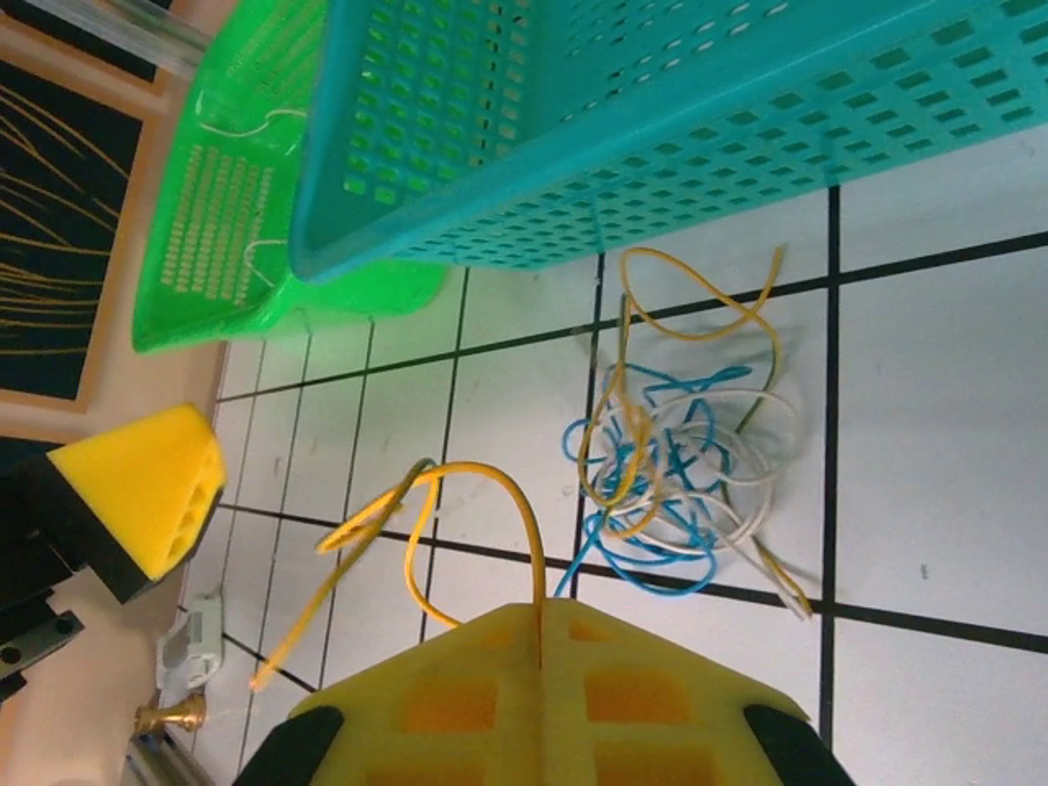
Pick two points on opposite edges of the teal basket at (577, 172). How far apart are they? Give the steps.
Real span ≈ 24.0 cm
Opposite edges: (308, 140), (983, 140)
Span in pixels = 983 - 308 = 675 px
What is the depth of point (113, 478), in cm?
21.8
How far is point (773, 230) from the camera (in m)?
0.223
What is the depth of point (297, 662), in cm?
41.7
